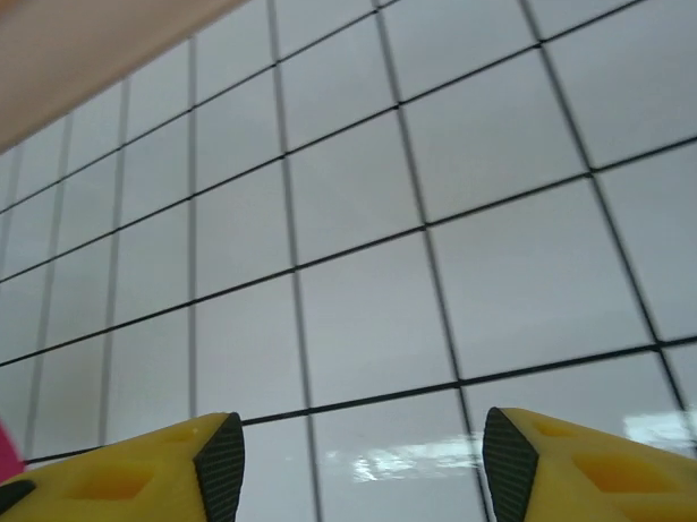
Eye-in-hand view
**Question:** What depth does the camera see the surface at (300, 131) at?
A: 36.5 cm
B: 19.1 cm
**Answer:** A

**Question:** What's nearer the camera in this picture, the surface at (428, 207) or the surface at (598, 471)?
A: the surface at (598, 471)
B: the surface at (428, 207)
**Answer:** A

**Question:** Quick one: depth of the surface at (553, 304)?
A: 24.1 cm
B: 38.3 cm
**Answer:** A

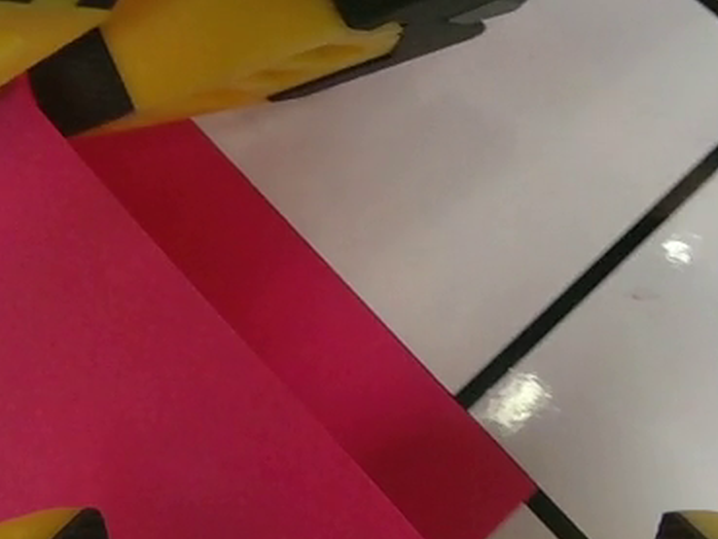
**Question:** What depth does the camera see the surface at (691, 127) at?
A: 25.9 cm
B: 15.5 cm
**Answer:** B

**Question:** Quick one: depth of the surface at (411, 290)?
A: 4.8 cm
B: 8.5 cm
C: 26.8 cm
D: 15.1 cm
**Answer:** D

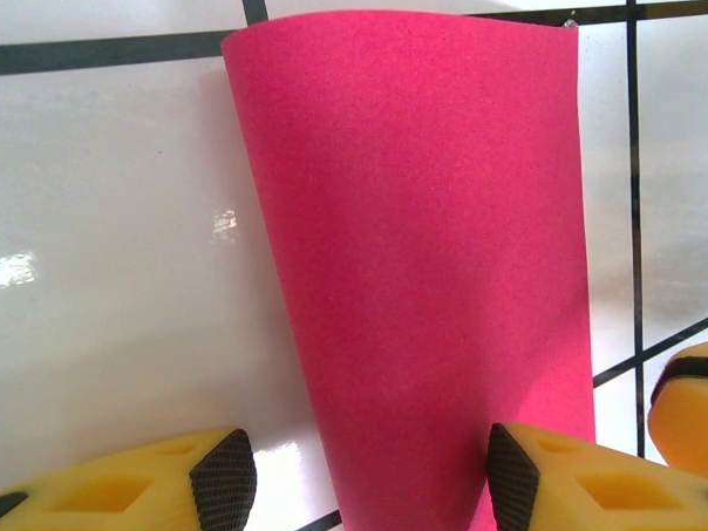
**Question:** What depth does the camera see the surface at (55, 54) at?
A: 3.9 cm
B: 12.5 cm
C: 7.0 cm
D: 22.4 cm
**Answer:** C

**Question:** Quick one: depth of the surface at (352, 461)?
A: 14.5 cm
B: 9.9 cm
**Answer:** B

